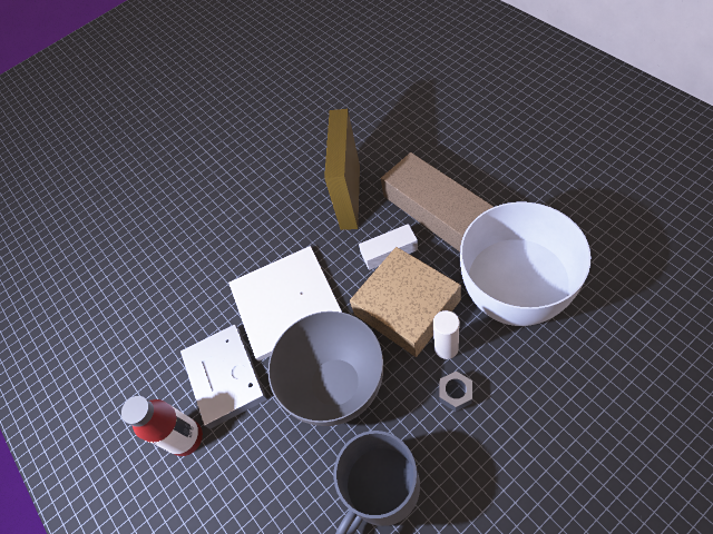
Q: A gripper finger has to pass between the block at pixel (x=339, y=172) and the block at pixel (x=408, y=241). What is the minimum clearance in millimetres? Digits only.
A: 43
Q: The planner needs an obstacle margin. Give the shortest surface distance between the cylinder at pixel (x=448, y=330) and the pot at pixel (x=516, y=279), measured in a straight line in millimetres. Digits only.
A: 43
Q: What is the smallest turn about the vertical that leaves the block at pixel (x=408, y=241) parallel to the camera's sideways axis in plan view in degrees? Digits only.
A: 21
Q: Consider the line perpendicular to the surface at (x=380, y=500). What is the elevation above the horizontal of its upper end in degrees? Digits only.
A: 90
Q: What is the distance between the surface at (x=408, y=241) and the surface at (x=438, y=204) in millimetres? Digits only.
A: 68
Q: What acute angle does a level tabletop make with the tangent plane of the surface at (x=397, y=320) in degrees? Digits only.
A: 0
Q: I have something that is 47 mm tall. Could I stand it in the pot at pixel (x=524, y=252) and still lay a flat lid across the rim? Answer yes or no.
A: yes
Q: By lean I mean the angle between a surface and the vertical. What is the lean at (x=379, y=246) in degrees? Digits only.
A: 90
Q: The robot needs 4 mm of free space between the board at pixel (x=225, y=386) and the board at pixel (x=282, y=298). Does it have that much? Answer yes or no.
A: yes
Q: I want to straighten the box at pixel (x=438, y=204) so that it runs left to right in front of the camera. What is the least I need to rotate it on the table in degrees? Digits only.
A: 46
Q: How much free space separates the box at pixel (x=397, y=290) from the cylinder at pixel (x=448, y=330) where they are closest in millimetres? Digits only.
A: 9
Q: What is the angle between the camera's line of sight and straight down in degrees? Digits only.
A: 31
